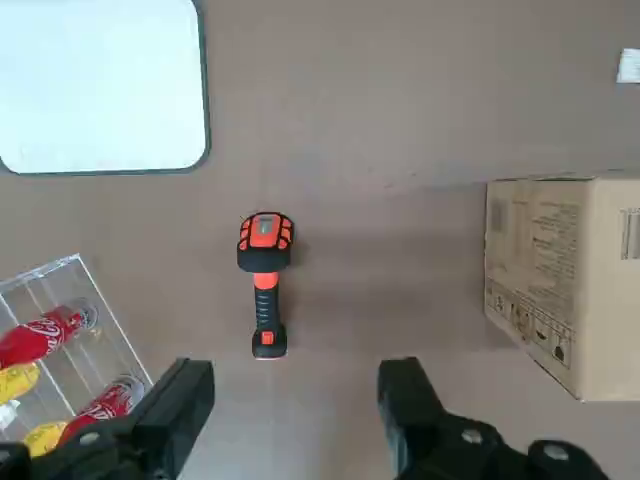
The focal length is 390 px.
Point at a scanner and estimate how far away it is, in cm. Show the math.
Location: (267, 301)
Edges: (258, 359), (267, 212)
Size in the image = sqrt((267 - 258)^2 + (359 - 212)^2) = 147 px
Real size ≈ 20.1 cm
Distance = focal length * real size / size in the image = 390 * 20.1 / 147 = 53.3 cm
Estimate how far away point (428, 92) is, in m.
0.528
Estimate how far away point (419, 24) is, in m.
0.514
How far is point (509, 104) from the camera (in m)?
0.527
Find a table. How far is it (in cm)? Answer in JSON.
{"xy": [330, 131], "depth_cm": 54.1}
